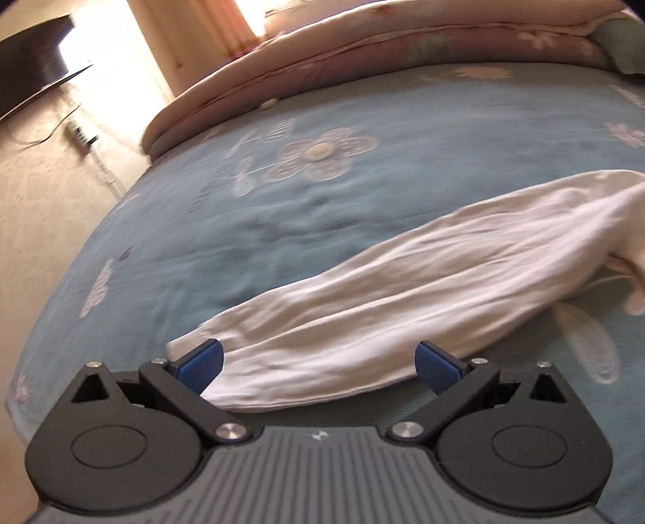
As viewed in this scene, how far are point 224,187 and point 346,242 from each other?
0.29 meters

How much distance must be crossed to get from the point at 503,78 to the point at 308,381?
0.70 m

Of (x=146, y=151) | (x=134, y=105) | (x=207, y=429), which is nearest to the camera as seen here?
(x=207, y=429)

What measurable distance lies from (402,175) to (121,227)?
62.3 centimetres

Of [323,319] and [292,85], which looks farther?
[292,85]

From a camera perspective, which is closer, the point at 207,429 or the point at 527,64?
the point at 207,429

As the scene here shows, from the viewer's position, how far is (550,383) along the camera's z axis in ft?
0.23

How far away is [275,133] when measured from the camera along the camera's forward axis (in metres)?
0.57

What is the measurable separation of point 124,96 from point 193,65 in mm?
805

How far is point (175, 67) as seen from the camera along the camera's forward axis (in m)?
1.71

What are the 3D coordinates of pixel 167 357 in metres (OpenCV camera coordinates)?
(-0.157, 0.088, 0.274)

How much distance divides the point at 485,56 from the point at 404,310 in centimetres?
80.1

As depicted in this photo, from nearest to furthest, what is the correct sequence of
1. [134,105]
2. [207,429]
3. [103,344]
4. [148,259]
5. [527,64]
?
[207,429], [103,344], [148,259], [527,64], [134,105]

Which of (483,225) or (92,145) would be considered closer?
(483,225)

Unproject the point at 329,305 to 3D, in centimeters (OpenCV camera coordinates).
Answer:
(0.8, 2.8, 25.0)

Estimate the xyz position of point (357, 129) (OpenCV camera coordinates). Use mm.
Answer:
(63, -238, 460)

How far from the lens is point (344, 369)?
19.6 centimetres

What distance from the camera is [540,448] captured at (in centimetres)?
4.5

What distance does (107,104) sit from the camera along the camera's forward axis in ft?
3.90

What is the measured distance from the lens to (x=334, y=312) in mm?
242

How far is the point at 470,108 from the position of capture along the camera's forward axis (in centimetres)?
40.2

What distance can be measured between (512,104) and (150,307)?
642 millimetres

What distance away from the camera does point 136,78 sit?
1.37m
